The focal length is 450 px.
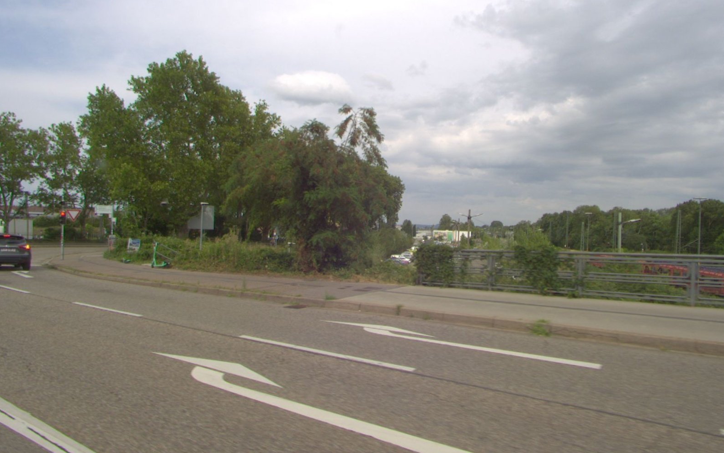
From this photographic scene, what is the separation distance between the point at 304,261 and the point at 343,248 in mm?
1519

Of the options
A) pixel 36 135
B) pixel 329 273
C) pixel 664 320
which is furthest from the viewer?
pixel 36 135

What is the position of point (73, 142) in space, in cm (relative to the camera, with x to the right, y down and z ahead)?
(-4048, -1129, 6497)

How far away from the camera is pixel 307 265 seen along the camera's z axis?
16.4m

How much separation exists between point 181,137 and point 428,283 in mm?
41520

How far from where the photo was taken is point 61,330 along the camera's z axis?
7407 mm

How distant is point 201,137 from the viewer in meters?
49.7

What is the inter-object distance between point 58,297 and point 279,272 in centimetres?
709

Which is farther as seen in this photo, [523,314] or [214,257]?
[214,257]

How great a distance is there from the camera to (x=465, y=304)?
9538mm

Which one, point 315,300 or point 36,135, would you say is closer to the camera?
point 315,300

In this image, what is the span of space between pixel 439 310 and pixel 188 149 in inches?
1825

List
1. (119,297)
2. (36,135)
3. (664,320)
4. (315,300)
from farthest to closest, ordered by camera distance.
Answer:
1. (36,135)
2. (119,297)
3. (315,300)
4. (664,320)

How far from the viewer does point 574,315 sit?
8.36 metres

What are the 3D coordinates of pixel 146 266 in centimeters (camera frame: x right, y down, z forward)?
(-1020, 180, 2163)

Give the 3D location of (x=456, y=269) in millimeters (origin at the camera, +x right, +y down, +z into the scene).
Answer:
(2821, 1231, 13240)

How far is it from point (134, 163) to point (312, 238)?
3856 cm

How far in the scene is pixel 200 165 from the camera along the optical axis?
154 ft

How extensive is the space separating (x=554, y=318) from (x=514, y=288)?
511cm

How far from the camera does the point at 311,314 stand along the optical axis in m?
9.43

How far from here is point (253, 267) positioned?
59.2 ft

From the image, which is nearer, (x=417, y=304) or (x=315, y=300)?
(x=417, y=304)

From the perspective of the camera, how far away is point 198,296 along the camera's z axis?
1229 cm
